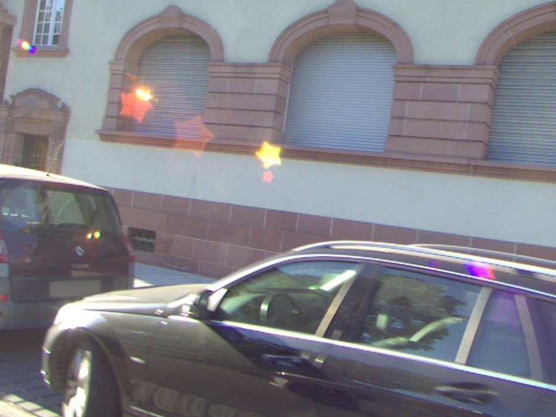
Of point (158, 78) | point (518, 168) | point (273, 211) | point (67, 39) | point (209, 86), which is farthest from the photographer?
point (67, 39)

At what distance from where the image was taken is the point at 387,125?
10.6m

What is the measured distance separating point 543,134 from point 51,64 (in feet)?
36.9

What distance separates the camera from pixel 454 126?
951 centimetres

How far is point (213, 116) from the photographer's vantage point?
12139 mm

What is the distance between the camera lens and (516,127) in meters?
9.37

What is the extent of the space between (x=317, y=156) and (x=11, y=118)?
8526 mm

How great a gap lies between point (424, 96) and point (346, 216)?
2384 millimetres

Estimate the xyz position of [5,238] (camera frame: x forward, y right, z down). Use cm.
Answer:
(531, -227, 24)

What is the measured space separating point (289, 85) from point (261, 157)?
1487 millimetres

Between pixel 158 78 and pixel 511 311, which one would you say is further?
pixel 158 78

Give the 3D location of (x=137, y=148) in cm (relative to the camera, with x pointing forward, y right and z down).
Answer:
(1316, -293, -123)

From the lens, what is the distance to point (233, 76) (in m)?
11.9

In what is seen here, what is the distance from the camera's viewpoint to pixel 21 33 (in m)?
15.3

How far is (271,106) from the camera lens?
1142 cm

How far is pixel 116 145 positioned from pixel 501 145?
818 cm

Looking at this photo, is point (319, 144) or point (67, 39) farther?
point (67, 39)

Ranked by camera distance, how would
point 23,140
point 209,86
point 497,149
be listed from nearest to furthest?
1. point 497,149
2. point 209,86
3. point 23,140

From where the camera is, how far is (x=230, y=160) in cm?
1186

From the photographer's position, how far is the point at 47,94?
14.7m

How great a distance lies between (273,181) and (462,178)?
3.58 metres

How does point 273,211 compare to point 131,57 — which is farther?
point 131,57

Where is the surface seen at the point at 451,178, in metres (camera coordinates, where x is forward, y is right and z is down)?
(9.54, 2.86, -0.47)
